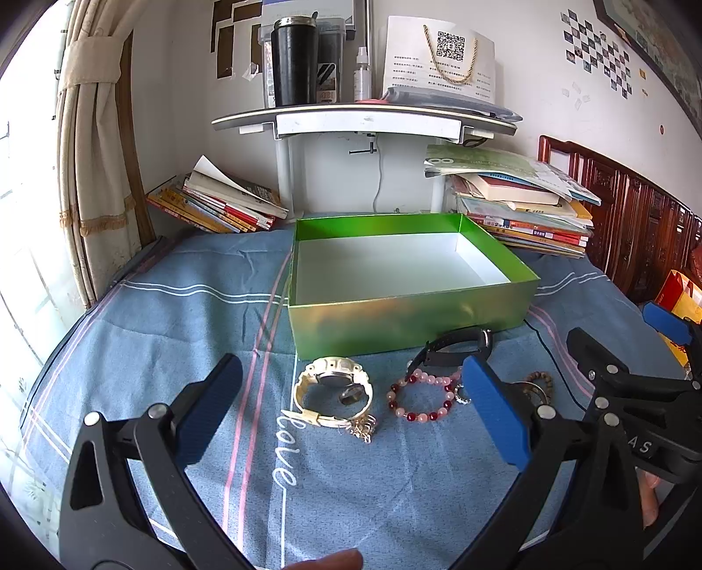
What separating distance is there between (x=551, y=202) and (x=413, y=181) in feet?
1.129

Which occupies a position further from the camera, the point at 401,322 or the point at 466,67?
the point at 466,67

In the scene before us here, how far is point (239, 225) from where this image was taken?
51.1 centimetres

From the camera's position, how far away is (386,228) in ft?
1.358

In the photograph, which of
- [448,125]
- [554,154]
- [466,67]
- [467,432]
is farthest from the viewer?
[554,154]

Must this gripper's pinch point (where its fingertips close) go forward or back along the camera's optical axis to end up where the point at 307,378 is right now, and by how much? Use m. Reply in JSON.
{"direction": "forward", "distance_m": 0.092}

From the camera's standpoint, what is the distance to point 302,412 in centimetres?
19.4

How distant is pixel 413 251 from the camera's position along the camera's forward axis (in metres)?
0.441

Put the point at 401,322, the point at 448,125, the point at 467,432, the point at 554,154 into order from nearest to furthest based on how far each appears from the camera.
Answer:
the point at 467,432, the point at 401,322, the point at 448,125, the point at 554,154

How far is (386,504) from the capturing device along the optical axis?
14.2 centimetres

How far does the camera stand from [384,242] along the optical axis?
0.427 metres

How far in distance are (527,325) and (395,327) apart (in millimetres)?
192

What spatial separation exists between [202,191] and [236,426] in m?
0.411

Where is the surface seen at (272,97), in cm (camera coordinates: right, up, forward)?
(-13.2, 30.5, 36.9)

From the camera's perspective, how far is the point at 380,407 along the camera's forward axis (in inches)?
8.61

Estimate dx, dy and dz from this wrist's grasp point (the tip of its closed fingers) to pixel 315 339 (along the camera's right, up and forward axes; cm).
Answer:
(-3.3, -2.2, 11.7)

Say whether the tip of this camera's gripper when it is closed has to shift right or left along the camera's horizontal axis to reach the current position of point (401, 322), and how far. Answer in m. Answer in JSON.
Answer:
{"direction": "right", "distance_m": 0.048}

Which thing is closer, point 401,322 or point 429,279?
point 401,322

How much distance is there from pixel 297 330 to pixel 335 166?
0.486 metres

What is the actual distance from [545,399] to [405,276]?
25.9 cm

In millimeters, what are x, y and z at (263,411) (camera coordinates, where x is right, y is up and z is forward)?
(-78, -120, 212)

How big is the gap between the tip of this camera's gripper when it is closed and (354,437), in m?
0.115

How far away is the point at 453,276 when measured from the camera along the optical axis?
390 millimetres

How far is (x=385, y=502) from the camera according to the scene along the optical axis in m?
0.144

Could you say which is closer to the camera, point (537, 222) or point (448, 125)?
point (448, 125)

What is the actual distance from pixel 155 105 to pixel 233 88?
208 mm

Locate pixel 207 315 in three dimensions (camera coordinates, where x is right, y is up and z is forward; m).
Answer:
(-0.183, -0.047, 0.309)
